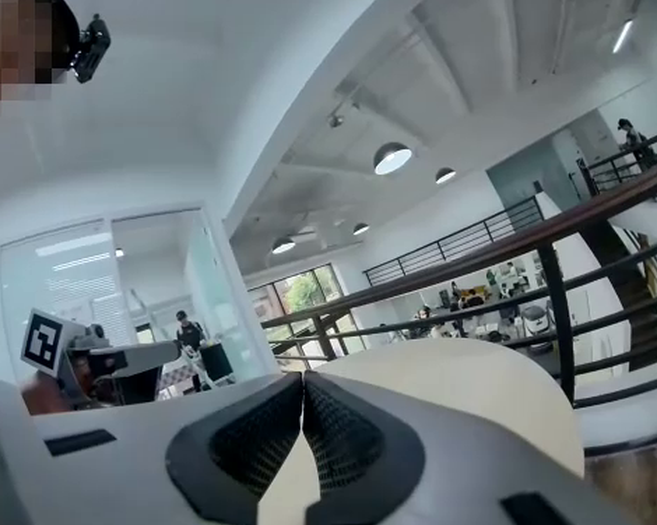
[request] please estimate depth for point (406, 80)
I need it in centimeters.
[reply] about 296.3 cm
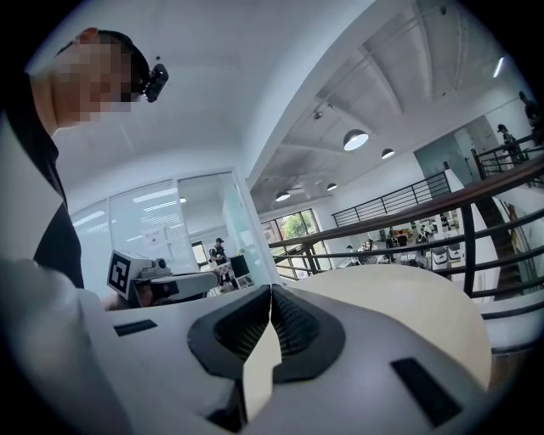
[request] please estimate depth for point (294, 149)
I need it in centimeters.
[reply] about 371.8 cm
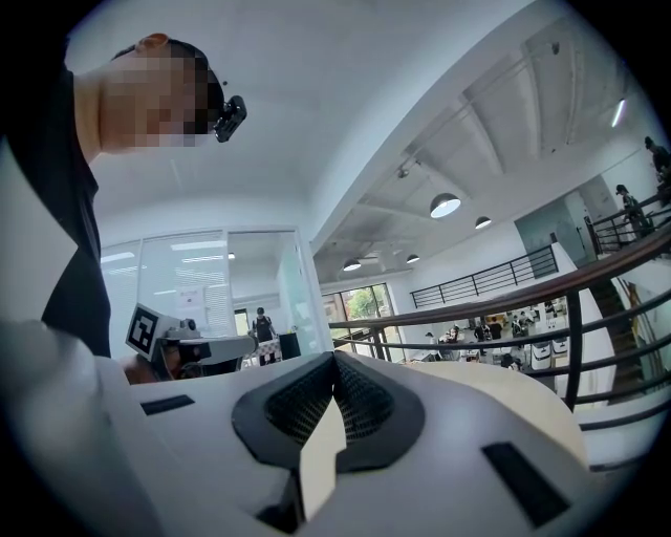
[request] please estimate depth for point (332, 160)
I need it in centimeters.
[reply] about 158.1 cm
